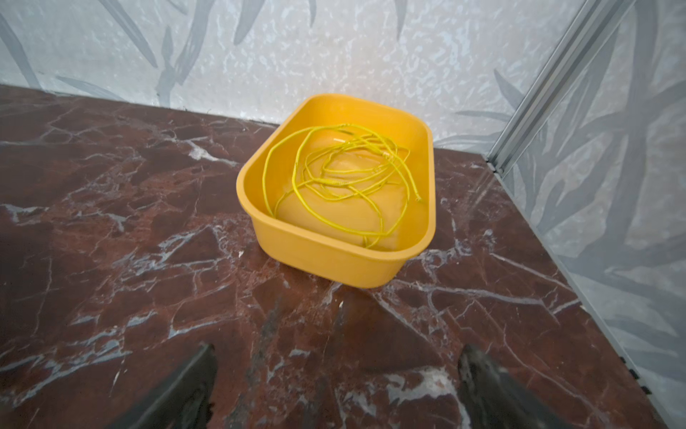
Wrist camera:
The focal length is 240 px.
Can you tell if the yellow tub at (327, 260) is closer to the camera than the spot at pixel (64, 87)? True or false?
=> True
